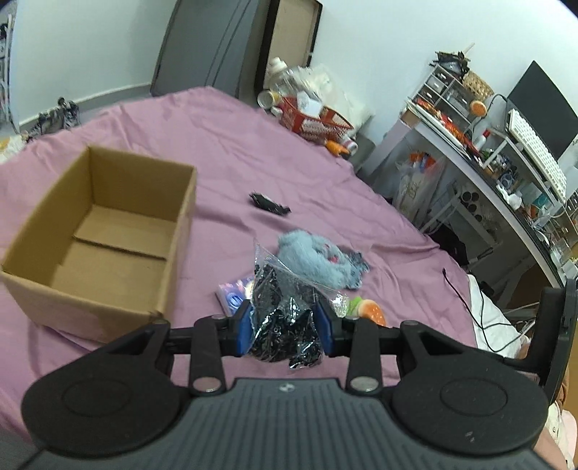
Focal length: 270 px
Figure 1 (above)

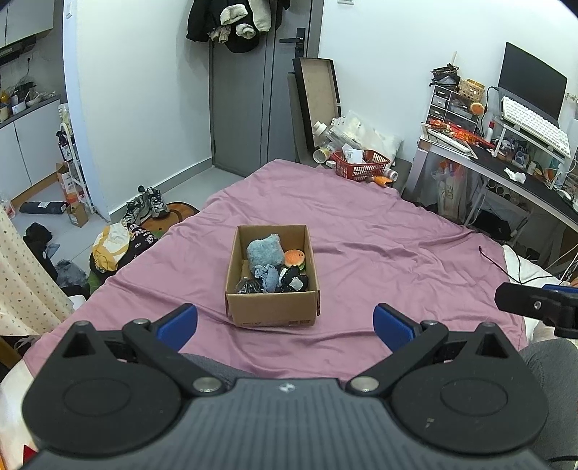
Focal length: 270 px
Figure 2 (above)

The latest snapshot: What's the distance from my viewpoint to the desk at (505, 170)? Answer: 64.6 cm.
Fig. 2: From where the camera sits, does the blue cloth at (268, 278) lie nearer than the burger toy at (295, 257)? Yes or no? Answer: Yes.
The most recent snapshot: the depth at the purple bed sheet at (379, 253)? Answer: 63.0 cm.
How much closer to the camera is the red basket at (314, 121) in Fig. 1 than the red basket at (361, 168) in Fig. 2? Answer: 26.7 cm.
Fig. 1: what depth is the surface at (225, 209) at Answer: 37.4 cm.
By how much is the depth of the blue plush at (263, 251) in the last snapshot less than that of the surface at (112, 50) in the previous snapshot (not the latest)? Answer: 39.6 cm.
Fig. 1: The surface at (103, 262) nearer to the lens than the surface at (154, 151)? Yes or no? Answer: Yes.
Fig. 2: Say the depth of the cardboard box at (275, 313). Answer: 44.5 cm.
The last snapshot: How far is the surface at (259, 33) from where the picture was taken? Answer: 111.4 cm.
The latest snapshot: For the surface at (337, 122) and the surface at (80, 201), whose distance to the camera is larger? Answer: The surface at (80, 201).
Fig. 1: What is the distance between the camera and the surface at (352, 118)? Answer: 89.3 cm.
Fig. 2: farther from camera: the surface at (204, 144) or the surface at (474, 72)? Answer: The surface at (204, 144).
